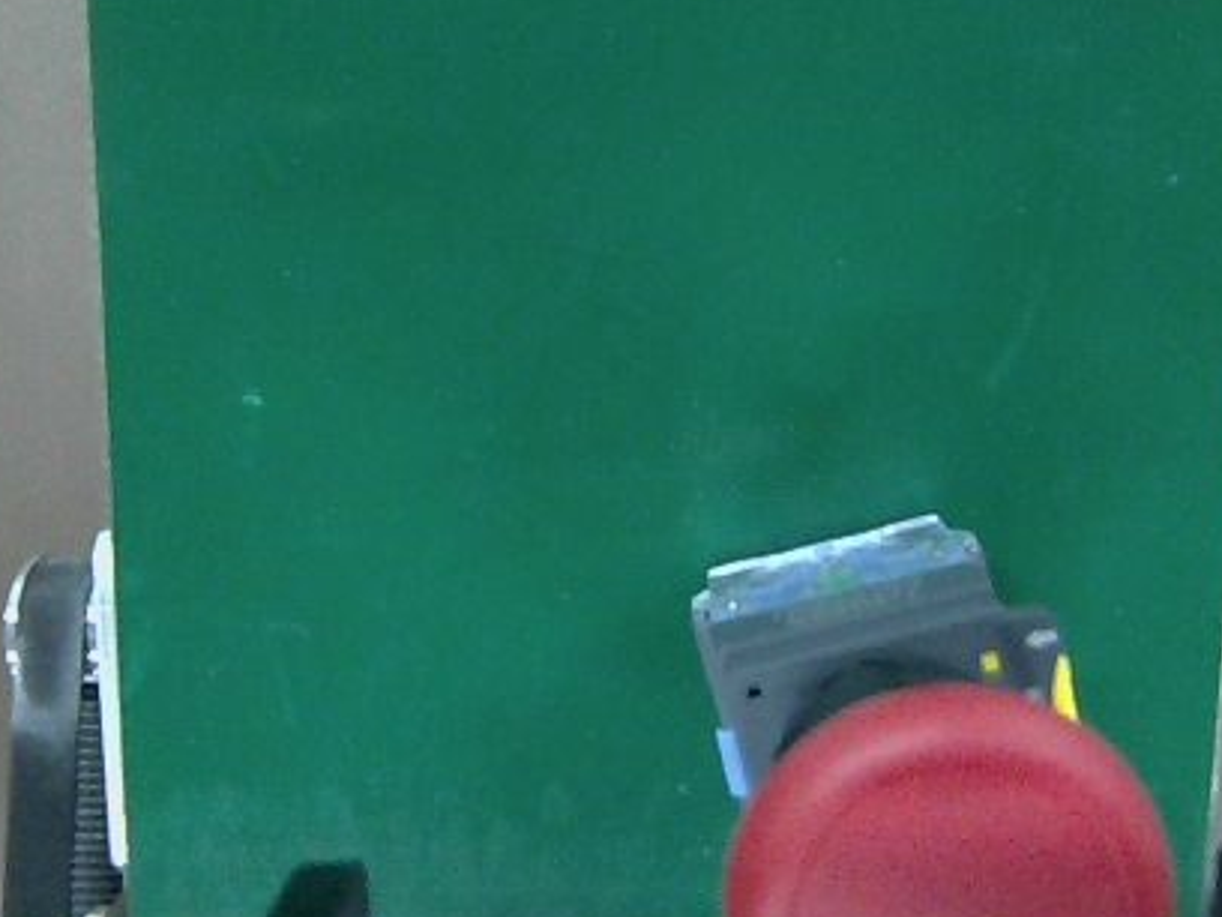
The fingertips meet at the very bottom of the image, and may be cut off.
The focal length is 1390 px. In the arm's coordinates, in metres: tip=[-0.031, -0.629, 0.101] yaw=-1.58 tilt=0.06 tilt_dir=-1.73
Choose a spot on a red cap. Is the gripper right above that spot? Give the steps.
Red cap: pixel (944, 894)
Going straight down, the gripper lands at: (782, 885)
Offset right in the image ≈ 0.013 m
Offset up in the image ≈ 0.010 m
Image right, in the arm's axes = (cos(yaw), sin(yaw)) = (cos(-1.58), sin(-1.58)) = (-0.009, -1.000)
Image up, in the arm's axes = (-sin(yaw), cos(yaw)) = (1.000, -0.009)
Move = offset right × image right + offset up × image up = 0.013 × (-0.009, -1.000) + 0.010 × (1.000, -0.009) = (0.010, -0.013) m
New position = tip + move = (-0.031, -0.629) + (0.010, -0.013) = (-0.021, -0.642) m
Length of the move = √(0.010² + (-0.013)²) = 0.016 m
Lined up (within 0.02 m)? 0.016 < 0.02, so yes
